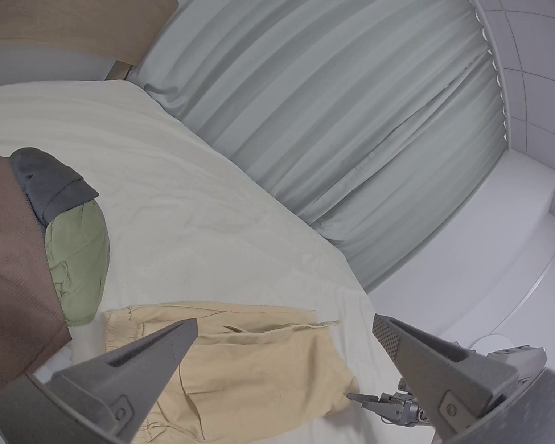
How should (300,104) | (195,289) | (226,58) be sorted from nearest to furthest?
(195,289)
(226,58)
(300,104)

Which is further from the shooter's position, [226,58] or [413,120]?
[413,120]

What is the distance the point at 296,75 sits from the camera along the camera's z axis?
85.7 cm

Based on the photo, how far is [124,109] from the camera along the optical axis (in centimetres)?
47.1

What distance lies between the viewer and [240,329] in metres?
0.26

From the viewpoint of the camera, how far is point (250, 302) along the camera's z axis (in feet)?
1.18

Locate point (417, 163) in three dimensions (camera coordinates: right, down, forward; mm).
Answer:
(1082, -465, 1213)

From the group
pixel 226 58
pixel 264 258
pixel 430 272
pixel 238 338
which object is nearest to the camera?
pixel 238 338

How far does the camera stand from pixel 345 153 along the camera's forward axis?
3.826ft

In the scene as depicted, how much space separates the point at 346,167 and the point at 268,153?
54.6cm

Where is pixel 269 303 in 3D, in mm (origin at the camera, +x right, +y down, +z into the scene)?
(-18, 183, 401)

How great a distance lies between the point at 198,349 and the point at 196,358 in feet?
0.04

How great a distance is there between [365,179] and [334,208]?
328mm

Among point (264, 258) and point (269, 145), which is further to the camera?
point (269, 145)

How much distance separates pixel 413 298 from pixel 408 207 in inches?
38.40

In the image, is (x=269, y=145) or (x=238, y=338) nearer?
(x=238, y=338)

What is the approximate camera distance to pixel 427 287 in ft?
5.08

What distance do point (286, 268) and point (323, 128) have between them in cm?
87.9

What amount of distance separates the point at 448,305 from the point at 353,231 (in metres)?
1.29

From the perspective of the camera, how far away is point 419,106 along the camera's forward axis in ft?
3.21

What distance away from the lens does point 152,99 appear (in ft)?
2.43

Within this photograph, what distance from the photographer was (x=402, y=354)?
0.06m

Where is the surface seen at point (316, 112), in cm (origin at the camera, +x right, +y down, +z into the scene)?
(22.3, -63.3, 99.0)
